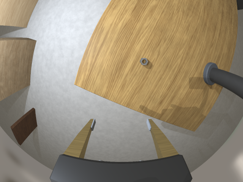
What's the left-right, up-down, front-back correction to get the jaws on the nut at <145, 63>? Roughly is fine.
Right by 7 centimeters, then up by 8 centimeters, then forward by 14 centimeters.
